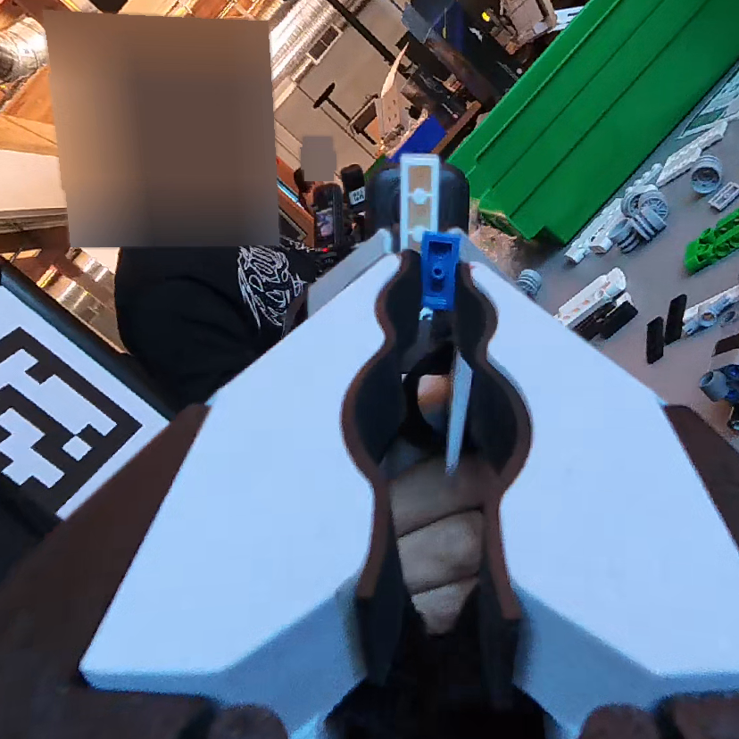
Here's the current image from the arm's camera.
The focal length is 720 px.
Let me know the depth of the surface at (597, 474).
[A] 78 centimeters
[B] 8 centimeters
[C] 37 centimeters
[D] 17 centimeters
[B]
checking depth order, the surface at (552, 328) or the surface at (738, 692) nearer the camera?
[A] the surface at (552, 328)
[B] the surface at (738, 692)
[B]
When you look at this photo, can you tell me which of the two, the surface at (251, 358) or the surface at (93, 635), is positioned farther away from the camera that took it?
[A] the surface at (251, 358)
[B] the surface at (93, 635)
[A]
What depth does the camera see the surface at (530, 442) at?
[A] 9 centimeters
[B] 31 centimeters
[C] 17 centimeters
[A]
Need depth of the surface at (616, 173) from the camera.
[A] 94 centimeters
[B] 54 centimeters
[B]
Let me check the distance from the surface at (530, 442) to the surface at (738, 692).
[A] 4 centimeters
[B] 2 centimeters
[A]
